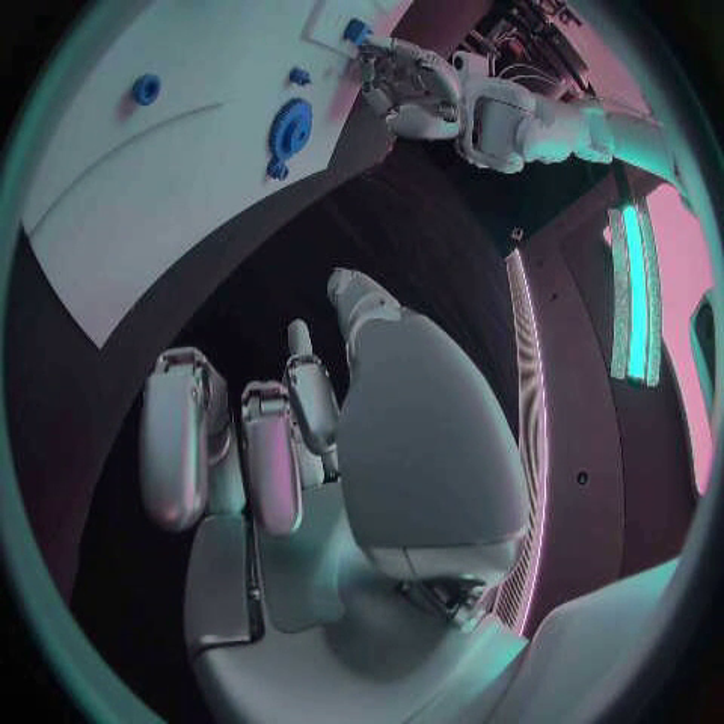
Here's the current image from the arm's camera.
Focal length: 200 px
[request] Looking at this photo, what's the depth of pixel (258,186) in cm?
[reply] 18.9 cm
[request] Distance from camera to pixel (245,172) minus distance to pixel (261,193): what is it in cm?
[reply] -4.9 cm
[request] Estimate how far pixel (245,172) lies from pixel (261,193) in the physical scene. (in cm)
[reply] 5.1 cm
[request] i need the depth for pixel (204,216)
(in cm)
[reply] 14.2 cm
